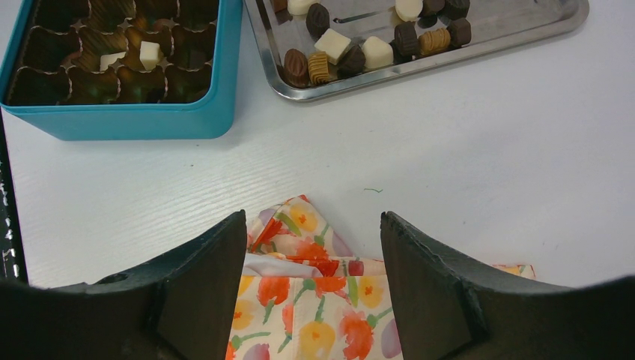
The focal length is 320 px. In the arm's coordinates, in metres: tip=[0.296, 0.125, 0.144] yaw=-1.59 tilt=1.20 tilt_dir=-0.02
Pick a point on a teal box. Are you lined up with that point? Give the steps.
Teal box: at (199, 119)
Where the gripper would land if lowered vertically: (313, 247)
Offset right in the picture ≈ -0.097 m
Offset up in the picture ≈ 0.104 m
Picture right, in the arm's axes = (cos(yaw), sin(yaw)) = (cos(-1.59), sin(-1.59)) = (-0.019, -1.000)
Picture up, in the arm's axes = (-sin(yaw), cos(yaw)) = (1.000, -0.019)
Move = offset right * picture right + offset up * picture up = -0.097 * (-0.019, -1.000) + 0.104 * (1.000, -0.019) = (0.106, 0.095) m
Goal = tip + move = (0.296, 0.125) + (0.106, 0.095) = (0.402, 0.220) m
Distance to move = sqrt(0.106^2 + 0.095^2) = 0.142 m
Lined up (within 0.02 m)? 0.142 >= 0.02, so no
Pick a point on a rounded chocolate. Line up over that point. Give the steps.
Rounded chocolate: at (296, 65)
Where the gripper would land if lowered vertically: (313, 247)
Offset right in the picture ≈ -0.016 m
Offset up in the picture ≈ 0.175 m
Picture right, in the arm's axes = (cos(yaw), sin(yaw)) = (cos(-1.59), sin(-1.59)) = (-0.019, -1.000)
Picture up, in the arm's axes = (-sin(yaw), cos(yaw)) = (1.000, -0.019)
Move = offset right * picture right + offset up * picture up = -0.016 * (-0.019, -1.000) + 0.175 * (1.000, -0.019) = (0.175, 0.013) m
Goal = tip + move = (0.296, 0.125) + (0.175, 0.013) = (0.471, 0.138) m
Distance to move = sqrt(0.175^2 + 0.013^2) = 0.175 m
Lined up to begin with (within 0.02 m)? 0.175 >= 0.02, so no
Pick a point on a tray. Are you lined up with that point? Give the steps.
Tray: at (512, 22)
Where the gripper would land if lowered vertically: (313, 247)
Offset right in the picture ≈ 0.214 m
Offset up in the picture ≈ 0.237 m
Picture right, in the arm's axes = (cos(yaw), sin(yaw)) = (cos(-1.59), sin(-1.59)) = (-0.019, -1.000)
Picture up, in the arm's axes = (-sin(yaw), cos(yaw)) = (1.000, -0.019)
Move = offset right * picture right + offset up * picture up = 0.214 * (-0.019, -1.000) + 0.237 * (1.000, -0.019) = (0.233, -0.219) m
Goal = tip + move = (0.296, 0.125) + (0.233, -0.219) = (0.529, -0.094) m
Distance to move = sqrt(0.233^2 + (-0.219)^2) = 0.320 m
Lined up (within 0.02 m)? 0.320 >= 0.02, so no
